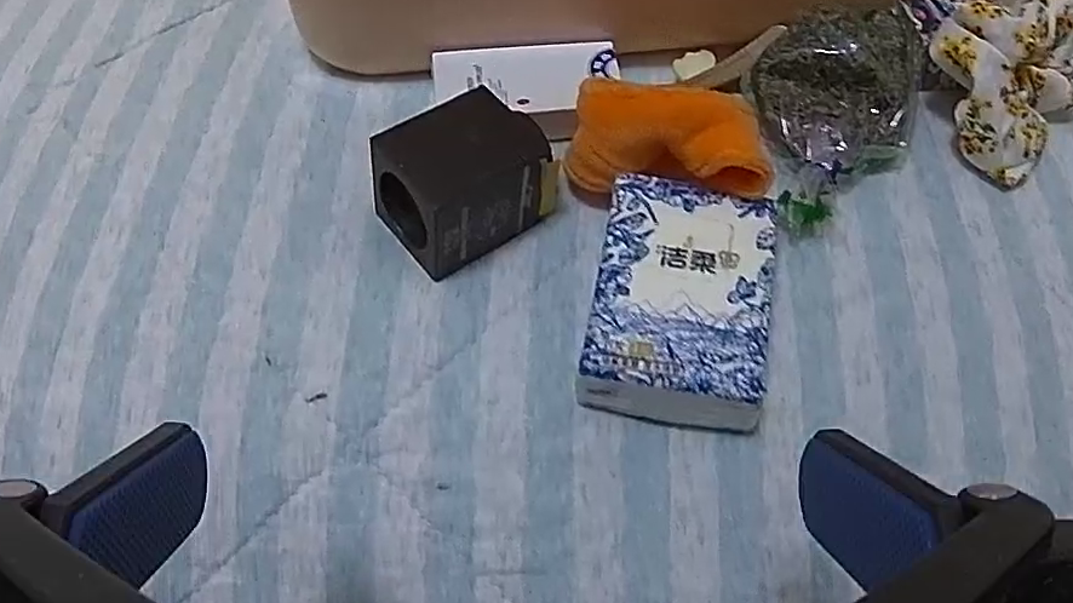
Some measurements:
With x increasing rightward in the image, would sorting the list [the floral scrunchie, the white card at pixel (524,64)] by ascending x leave it unchanged? Answer: no
Suppose someone mistakenly exchanged the positions of the blue-and-white tissue pack and the floral scrunchie. Would the blue-and-white tissue pack end up on the left or right of the floral scrunchie from this camera's view? Answer: right
